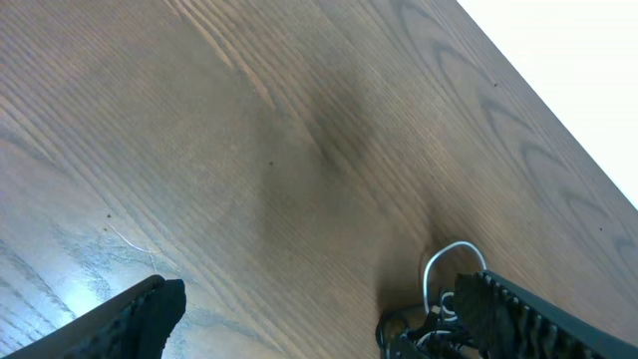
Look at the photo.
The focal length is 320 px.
The actual distance between the surface at 421,87 and the surface at 65,274 is close to 17 inches.
Depth comparison of the surface at 65,274 and the surface at 268,163: the farther is the surface at 268,163.
Along the camera's viewing axis, the surface at 606,99 is 19 inches out.
Relative to the camera, the surface at 223,306 sits at a depth of 12 inches.
Measured from the camera, the surface at 421,87 is 17 inches away.
The surface at 249,313 is at a depth of 12 inches.
A straight line from the surface at 420,127 to the surface at 223,306 would be 12 inches long.
